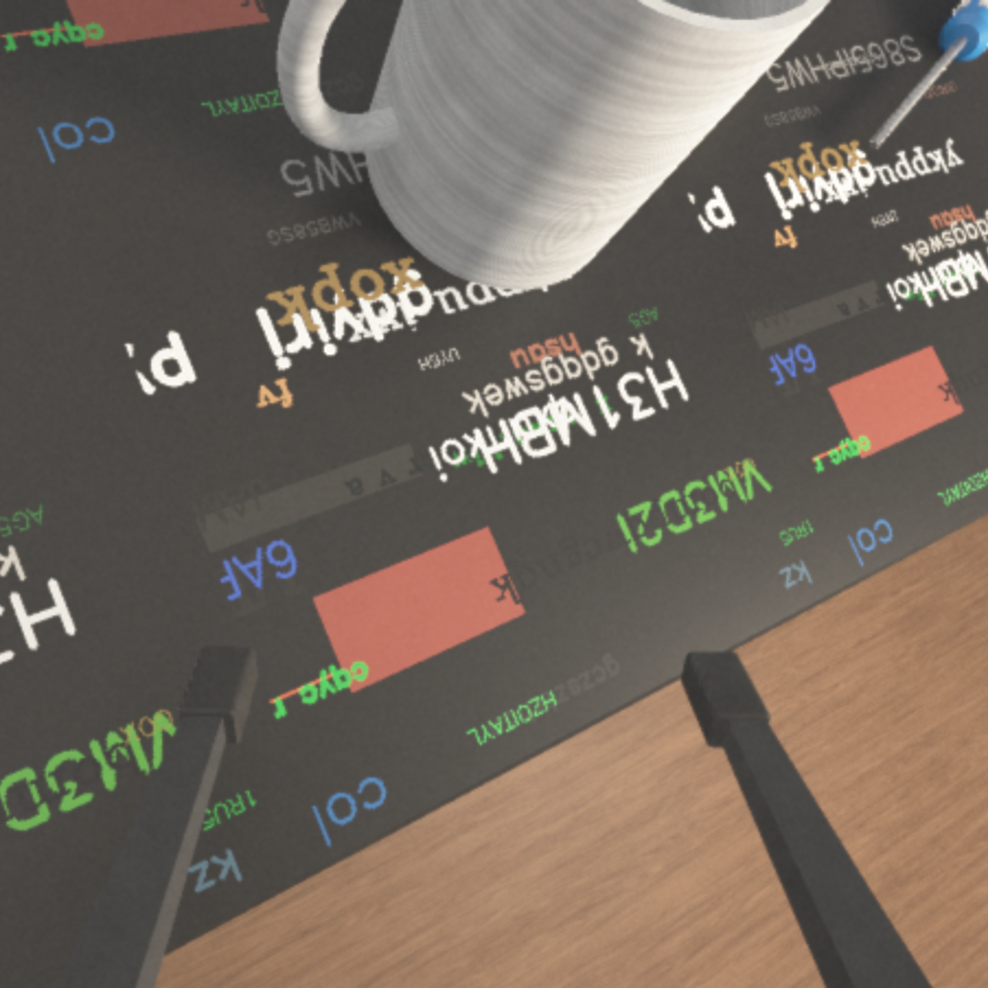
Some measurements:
[INFO] gap fingertips the mug (mm): 131
[INFO] gap fingertips the screwdriver (mm): 364
[INFO] gap fingertips point column 51, row 542 (mm): 124
[INFO] gap fingertips point column 393, row 248 (mm): 157
